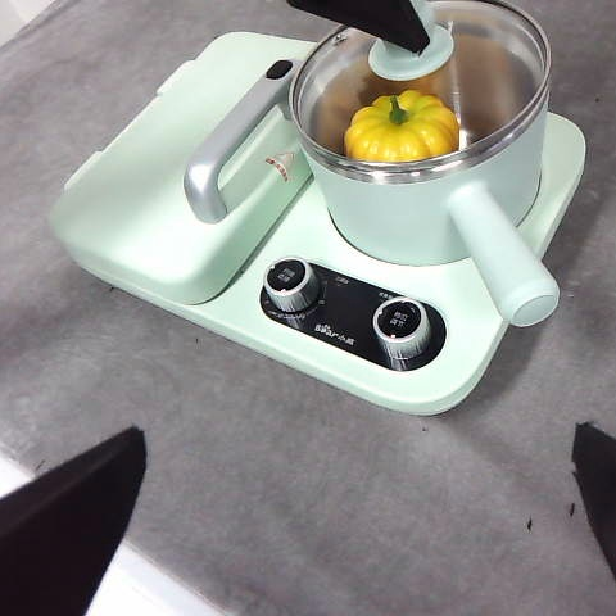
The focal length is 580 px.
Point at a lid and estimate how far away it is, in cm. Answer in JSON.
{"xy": [494, 77], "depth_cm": 37.3}
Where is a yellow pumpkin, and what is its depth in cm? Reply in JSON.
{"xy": [406, 127], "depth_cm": 38.8}
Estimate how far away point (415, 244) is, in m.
0.365
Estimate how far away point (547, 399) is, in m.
0.373
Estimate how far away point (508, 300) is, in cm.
28.8
